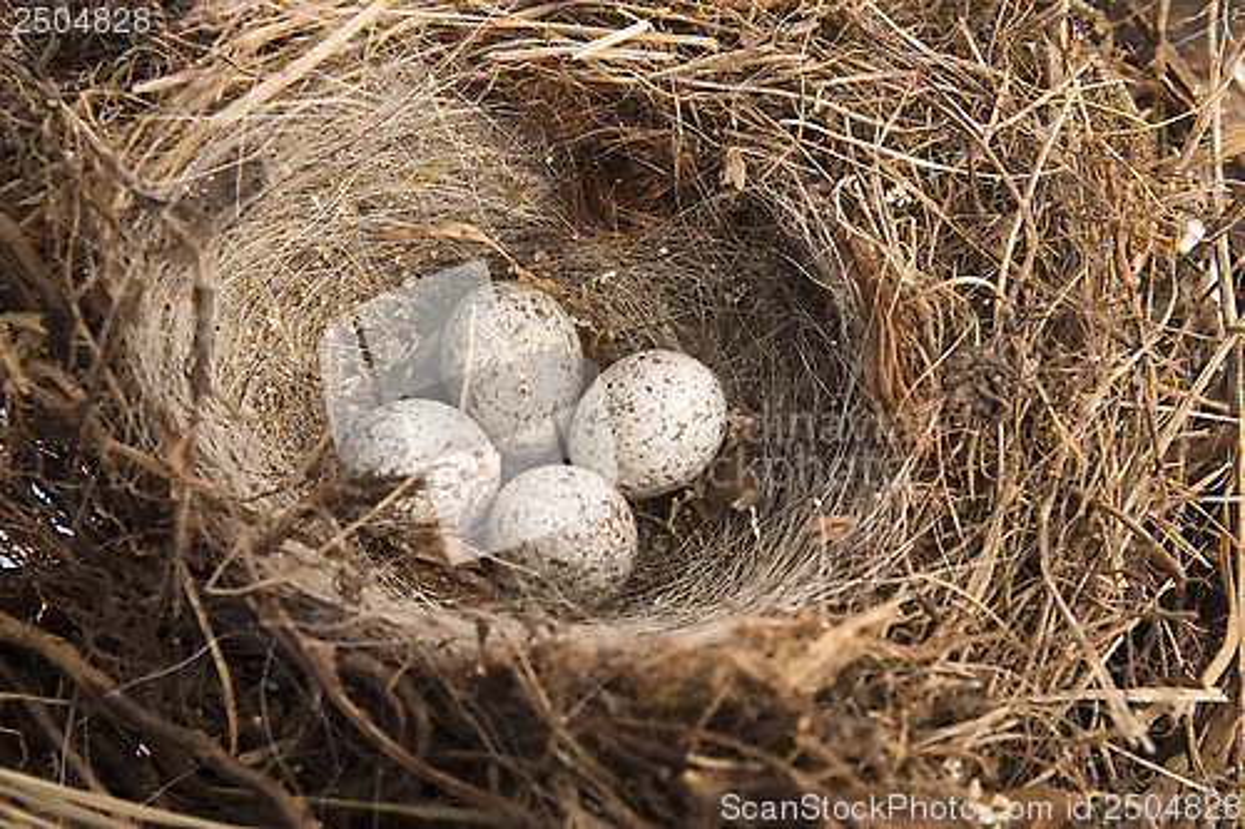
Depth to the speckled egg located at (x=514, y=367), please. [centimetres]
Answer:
12.7 centimetres
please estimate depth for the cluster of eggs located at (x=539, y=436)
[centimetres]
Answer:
13.1 centimetres
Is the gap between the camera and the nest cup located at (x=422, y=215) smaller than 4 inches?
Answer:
No
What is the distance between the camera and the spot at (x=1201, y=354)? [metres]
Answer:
0.124 metres
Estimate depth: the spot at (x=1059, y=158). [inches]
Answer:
4.8 inches
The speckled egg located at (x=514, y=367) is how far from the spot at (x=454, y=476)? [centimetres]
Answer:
1.4 centimetres
